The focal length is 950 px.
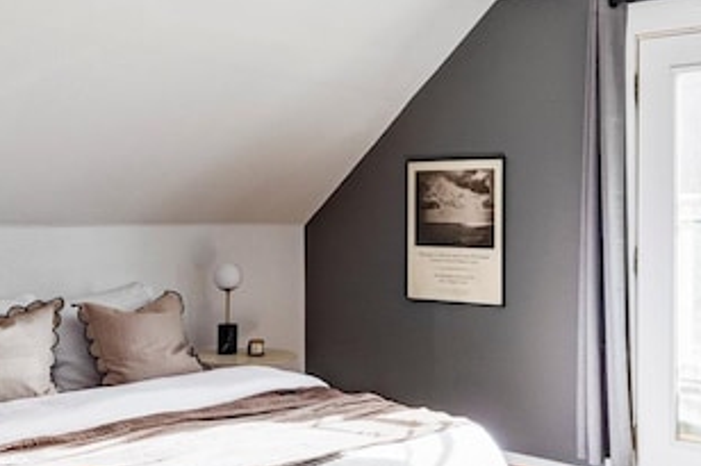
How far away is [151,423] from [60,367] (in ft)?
2.85

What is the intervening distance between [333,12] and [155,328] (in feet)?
5.16

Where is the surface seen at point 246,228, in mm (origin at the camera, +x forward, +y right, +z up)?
(5492, -580, 29)

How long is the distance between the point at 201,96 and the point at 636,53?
1.97 meters

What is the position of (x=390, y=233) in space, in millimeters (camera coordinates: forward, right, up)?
(5248, 226, 1)

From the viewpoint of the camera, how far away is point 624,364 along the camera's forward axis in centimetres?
412

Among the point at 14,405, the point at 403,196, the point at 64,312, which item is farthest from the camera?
the point at 403,196

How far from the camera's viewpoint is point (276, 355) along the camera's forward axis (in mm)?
4976

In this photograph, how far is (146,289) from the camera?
4.68m

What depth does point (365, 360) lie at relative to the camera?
5.41 metres

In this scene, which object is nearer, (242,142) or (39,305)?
(39,305)

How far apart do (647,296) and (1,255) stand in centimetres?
292

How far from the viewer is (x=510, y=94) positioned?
4658mm

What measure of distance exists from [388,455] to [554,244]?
5.99 feet

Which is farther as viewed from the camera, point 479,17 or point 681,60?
point 479,17

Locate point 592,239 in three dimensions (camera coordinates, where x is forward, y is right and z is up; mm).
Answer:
(4178, 1094, -32)

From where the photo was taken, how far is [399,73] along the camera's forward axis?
4.87 m

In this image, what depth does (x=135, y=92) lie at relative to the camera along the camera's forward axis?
409cm

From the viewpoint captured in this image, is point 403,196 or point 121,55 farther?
point 403,196

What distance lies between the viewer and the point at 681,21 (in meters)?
3.99

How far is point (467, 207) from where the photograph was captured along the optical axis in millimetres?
4836

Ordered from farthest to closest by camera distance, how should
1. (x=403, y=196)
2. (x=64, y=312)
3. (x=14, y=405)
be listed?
(x=403, y=196) → (x=64, y=312) → (x=14, y=405)

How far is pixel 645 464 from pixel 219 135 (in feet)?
8.28
